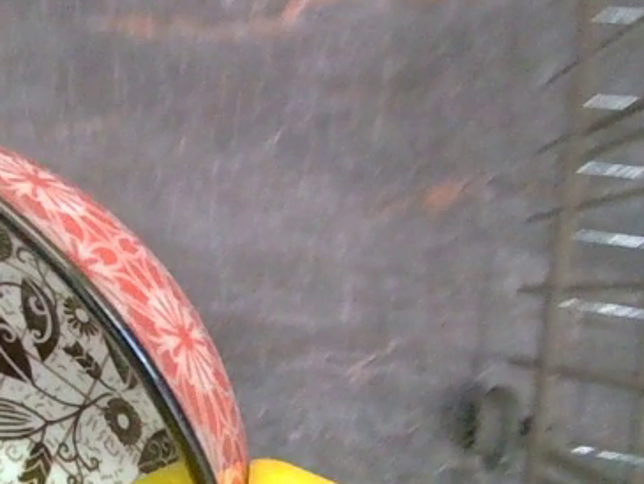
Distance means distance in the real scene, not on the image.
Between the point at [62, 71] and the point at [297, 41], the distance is one hundred thirteen millimetres.
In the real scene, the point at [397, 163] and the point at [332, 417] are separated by one hundred twenty-two millimetres, point to point.
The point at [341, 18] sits three hundred thirty-five millimetres from the camera.
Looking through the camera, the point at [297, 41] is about three hundred thirty-one millimetres away.
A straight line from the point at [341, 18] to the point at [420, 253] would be one hundred nineteen millimetres long.
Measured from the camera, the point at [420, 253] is three hundred twenty-nine millimetres away.
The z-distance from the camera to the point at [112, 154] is three hundred fourteen millimetres.
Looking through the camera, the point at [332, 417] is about three hundred sixteen millimetres away.
